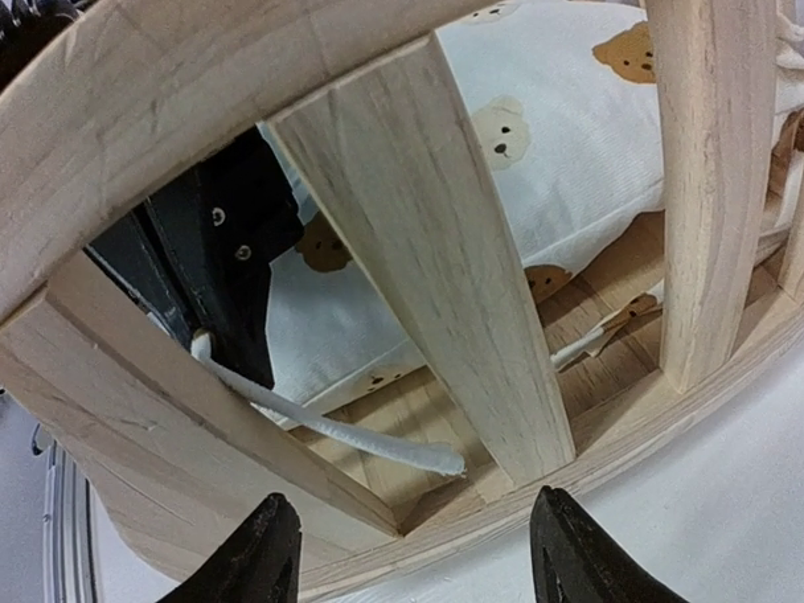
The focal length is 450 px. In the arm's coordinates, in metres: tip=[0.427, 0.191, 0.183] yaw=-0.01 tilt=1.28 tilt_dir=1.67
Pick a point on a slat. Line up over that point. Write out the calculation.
Slat: pixel (384, 146)
Spot straight below the gripper: (528, 595)
Gap right in the image: about 0.022 m (measured in the arm's xy plane; from this camera angle, the point appears left of the landing spot)
Gap up in the image: about 0.024 m
Image right, in the arm's axes = (cos(yaw), sin(yaw)) = (cos(-0.01), sin(-0.01)) = (1.000, -0.010)
Image up, in the arm's axes = (-sin(yaw), cos(yaw)) = (0.010, 1.000)
Move = gap right * image right + gap up * image up = 0.022 * (1.000, -0.010) + 0.024 * (0.010, 1.000) = (0.022, 0.024) m
Target = tip + move = (0.427, 0.191) + (0.022, 0.024) = (0.449, 0.215) m
Length of the move = sqrt(0.022^2 + 0.024^2) = 0.033 m
Lined up to begin with (within 0.02 m)? 0.033 >= 0.02, so no
